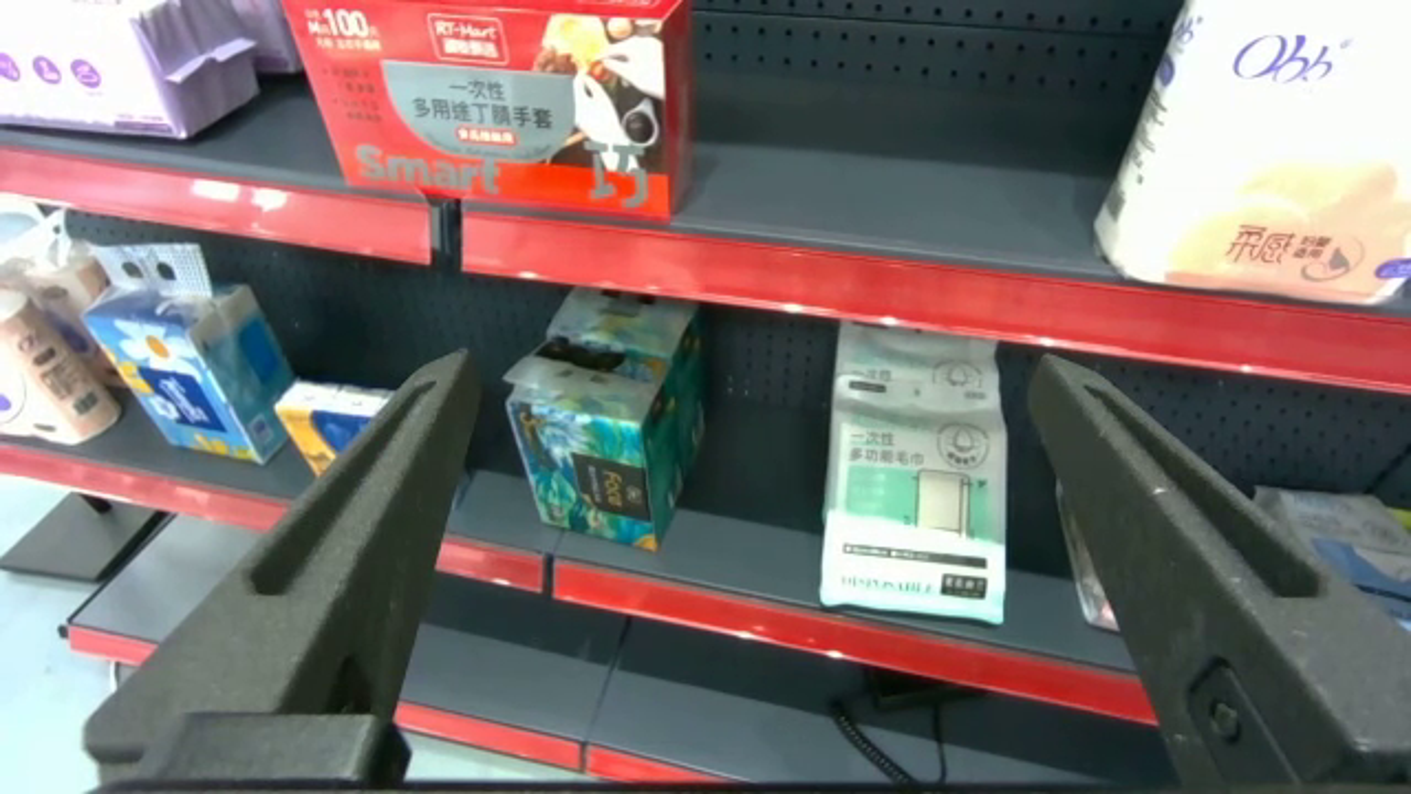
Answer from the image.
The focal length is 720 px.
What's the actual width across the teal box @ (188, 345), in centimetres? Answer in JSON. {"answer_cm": 15.6}
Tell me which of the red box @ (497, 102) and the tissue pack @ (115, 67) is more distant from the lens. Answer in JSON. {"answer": "tissue pack"}
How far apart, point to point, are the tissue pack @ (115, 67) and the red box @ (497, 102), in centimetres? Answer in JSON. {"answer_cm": 29.4}
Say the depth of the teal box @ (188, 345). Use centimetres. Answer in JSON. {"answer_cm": 67.7}
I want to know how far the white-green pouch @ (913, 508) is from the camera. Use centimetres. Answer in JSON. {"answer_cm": 68.0}
